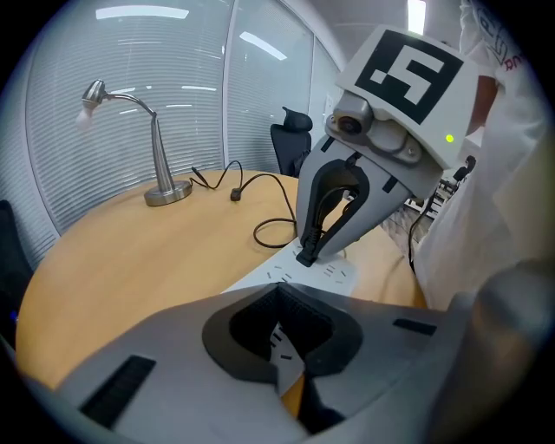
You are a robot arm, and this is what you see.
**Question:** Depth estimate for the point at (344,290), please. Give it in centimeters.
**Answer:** 11.9 centimeters

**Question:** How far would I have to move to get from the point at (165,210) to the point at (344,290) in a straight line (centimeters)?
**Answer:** 38.7 centimeters

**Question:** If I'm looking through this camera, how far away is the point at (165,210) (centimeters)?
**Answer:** 26.4 centimeters

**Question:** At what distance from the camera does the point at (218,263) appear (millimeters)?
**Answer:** 156 millimeters

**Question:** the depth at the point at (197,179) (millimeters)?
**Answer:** 499 millimeters

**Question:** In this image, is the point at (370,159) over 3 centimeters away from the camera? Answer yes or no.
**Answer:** yes

